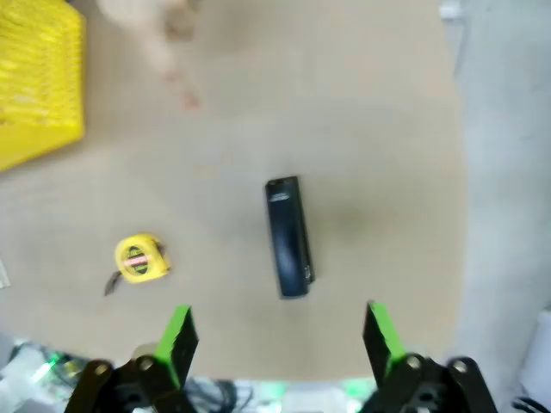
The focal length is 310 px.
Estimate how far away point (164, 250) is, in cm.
36.7
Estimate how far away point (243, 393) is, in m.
0.580
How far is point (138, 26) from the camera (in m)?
0.314
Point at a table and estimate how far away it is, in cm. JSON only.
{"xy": [379, 129], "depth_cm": 30.1}
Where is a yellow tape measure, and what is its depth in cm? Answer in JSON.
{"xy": [139, 261], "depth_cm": 35.3}
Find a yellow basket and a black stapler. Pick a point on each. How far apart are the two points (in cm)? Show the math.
Yellow basket: pixel (39, 77), depth ≈ 24.3 cm
Black stapler: pixel (288, 237), depth ≈ 29.2 cm
Difference in the image plane ≈ 31.4 cm
Depth difference = 29.2 - 24.3 = 4.9 cm
Distance = √(difference in the image plane² + depth difference²) = √(31.4² + 4.9²) = 31.8 cm
